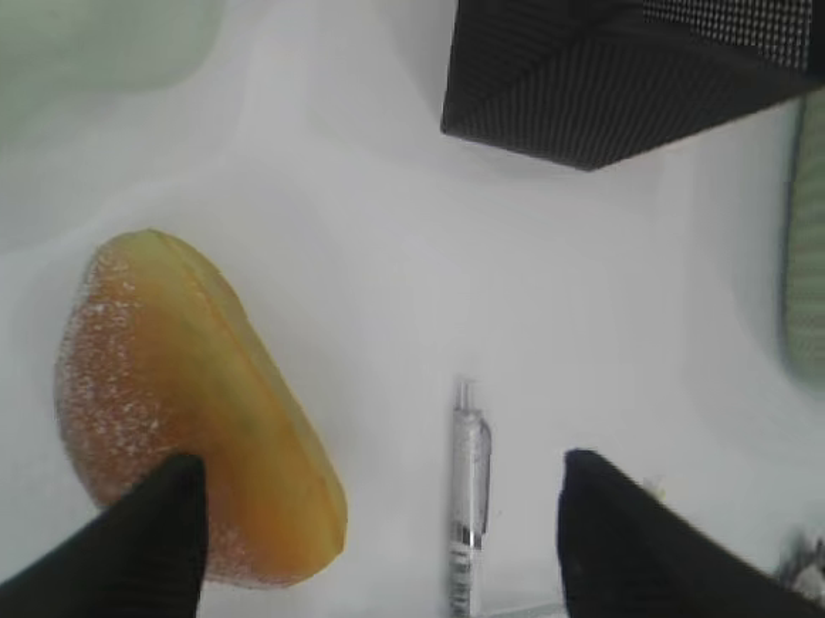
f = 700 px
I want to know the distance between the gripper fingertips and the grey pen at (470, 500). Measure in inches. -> That's about 5.9 inches.
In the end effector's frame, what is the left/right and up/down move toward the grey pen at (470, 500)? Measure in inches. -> Go 1.3 inches to the right and 3.4 inches down.
